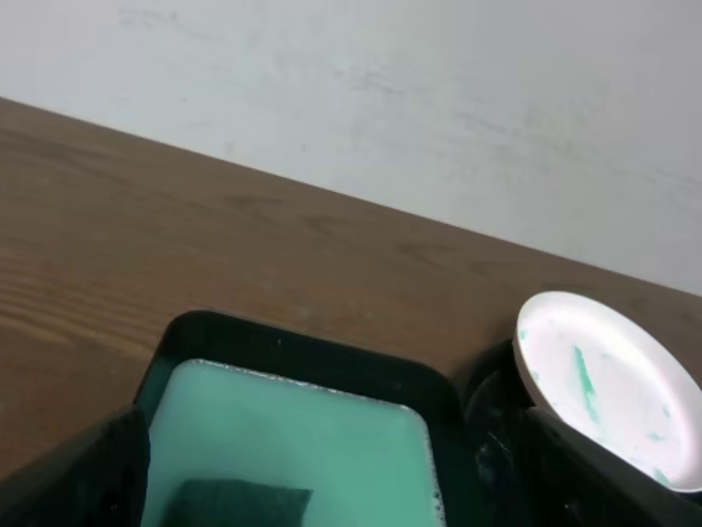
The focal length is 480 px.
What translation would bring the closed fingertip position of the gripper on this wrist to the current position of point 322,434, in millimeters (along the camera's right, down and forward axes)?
(-13, 71, 195)

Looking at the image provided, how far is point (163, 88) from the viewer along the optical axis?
0.543 metres

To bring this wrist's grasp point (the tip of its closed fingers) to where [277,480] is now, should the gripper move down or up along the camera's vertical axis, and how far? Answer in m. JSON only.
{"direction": "down", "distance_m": 0.084}

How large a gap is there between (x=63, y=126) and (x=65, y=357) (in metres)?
0.358

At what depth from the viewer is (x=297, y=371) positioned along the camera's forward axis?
315 mm

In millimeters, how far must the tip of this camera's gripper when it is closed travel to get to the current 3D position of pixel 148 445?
38

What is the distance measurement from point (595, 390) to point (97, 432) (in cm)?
41.9

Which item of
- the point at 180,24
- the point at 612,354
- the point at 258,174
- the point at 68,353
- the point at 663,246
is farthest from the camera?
the point at 663,246

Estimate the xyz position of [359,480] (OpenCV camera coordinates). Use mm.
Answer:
(4, 125, 272)

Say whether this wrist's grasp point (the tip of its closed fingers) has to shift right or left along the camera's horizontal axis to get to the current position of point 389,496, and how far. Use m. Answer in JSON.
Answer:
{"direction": "right", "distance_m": 0.027}

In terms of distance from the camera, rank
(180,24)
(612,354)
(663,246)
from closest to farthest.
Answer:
1. (612,354)
2. (180,24)
3. (663,246)

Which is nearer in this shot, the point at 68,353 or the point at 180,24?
the point at 68,353

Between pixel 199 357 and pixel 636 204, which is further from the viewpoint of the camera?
pixel 636 204

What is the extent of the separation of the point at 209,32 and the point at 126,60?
0.102 metres

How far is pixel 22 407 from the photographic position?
0.804 feet

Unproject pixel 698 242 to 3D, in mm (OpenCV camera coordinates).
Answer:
(495, -30, 693)

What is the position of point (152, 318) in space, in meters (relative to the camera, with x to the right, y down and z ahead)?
(-0.140, 0.039, 0.330)

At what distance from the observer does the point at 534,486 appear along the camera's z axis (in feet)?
0.294

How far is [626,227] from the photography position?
2.209 feet

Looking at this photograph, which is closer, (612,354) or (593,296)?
(612,354)

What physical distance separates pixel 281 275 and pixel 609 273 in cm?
51.7

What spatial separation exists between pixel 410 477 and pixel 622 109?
52.6cm

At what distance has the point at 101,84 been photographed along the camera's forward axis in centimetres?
53.5

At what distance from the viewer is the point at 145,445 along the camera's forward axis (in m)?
0.095

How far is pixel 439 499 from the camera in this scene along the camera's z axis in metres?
0.281

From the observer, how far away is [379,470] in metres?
0.282

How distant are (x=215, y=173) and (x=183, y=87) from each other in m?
0.106
